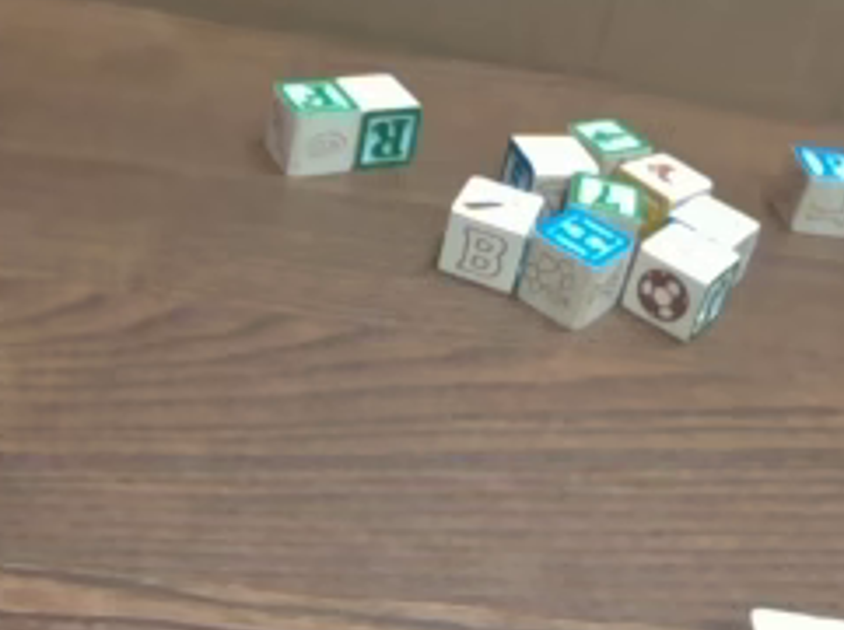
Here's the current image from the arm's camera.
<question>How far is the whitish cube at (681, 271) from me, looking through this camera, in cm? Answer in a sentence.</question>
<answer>The z-distance from the camera to the whitish cube at (681, 271) is 42.6 cm.</answer>
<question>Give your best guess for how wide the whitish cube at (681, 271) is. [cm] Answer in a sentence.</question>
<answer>The physical width of the whitish cube at (681, 271) comes out to 3.6 cm.</answer>
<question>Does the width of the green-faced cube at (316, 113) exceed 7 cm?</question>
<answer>No.</answer>
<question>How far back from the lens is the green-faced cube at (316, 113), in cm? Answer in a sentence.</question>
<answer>In camera coordinates, the green-faced cube at (316, 113) has a depth of 47.5 cm.</answer>
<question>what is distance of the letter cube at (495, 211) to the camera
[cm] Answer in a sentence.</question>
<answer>The letter cube at (495, 211) has a depth from the camera of 43.6 cm.</answer>
